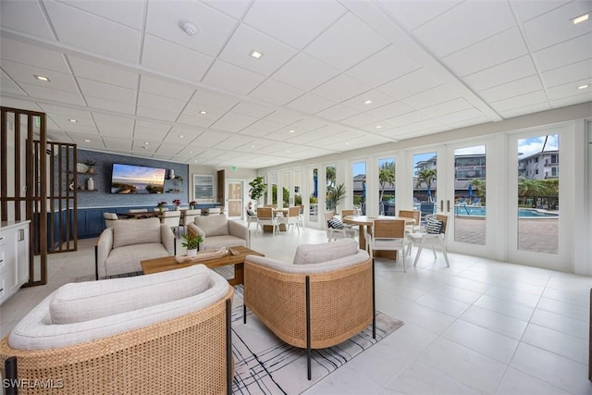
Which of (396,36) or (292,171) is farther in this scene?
(292,171)

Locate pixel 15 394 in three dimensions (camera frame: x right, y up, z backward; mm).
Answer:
(-948, -665, -804)

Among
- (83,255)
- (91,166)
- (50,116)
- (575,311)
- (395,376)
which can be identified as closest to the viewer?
(395,376)

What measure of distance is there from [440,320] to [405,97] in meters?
2.94

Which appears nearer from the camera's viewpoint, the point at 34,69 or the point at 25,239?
the point at 34,69

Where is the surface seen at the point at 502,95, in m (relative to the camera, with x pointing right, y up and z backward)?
(3.01, 1.48, -3.47)

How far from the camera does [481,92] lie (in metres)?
3.36

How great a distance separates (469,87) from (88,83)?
4.98m

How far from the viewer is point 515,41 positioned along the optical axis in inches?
88.7

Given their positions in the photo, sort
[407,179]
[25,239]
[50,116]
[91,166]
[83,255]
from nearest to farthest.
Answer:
[25,239], [50,116], [83,255], [407,179], [91,166]

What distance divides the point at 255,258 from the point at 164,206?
7.75 meters

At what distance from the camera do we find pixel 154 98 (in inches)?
139

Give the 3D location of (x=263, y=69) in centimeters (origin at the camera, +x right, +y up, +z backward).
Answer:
(-38, 147, -274)

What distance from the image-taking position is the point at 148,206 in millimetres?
8711

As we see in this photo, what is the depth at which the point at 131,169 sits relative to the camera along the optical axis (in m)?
8.38

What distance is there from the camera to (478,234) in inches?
197

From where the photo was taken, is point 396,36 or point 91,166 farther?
point 91,166

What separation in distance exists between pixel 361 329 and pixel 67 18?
138 inches

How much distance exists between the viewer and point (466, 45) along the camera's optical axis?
2.32 m

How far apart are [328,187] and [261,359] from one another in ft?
23.2

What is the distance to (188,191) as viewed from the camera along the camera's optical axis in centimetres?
1050

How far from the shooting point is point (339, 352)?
6.43ft

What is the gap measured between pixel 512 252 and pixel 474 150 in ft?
6.98
